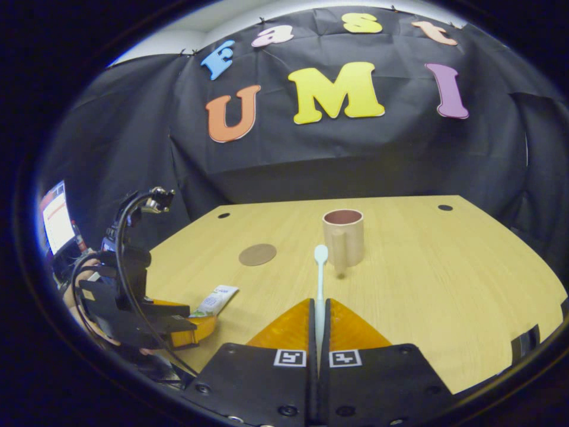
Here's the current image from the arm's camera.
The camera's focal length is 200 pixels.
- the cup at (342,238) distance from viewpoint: 28.2 centimeters.
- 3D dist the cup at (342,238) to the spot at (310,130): 58.6 centimeters.
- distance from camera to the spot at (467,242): 26.8 centimeters.
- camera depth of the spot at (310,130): 69.0 centimeters.
